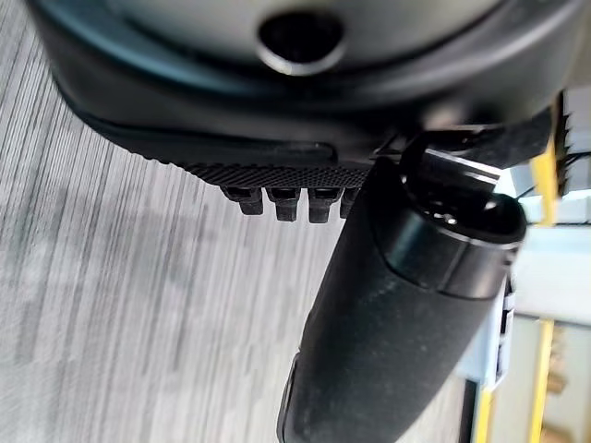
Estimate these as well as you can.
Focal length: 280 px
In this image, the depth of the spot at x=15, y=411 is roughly 17.2 in.
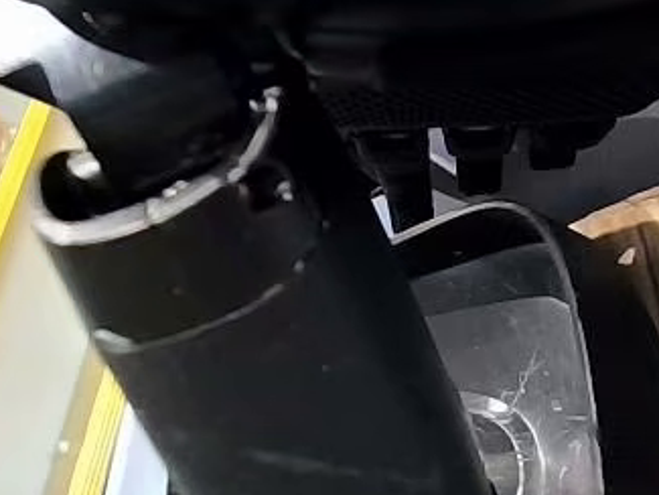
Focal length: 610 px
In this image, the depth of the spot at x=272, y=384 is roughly 2.5 in.
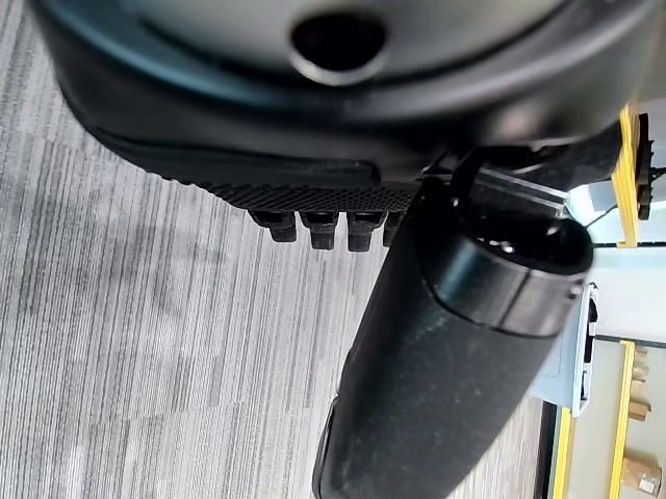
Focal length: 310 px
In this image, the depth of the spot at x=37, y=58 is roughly 17.1 in.
